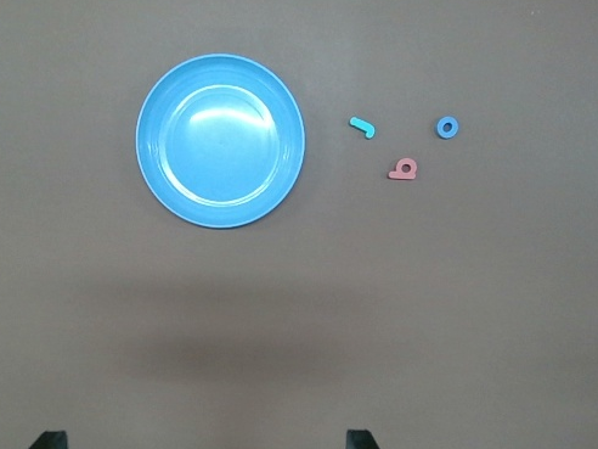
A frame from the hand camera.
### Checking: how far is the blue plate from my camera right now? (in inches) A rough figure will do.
22

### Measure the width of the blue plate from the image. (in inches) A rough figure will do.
8

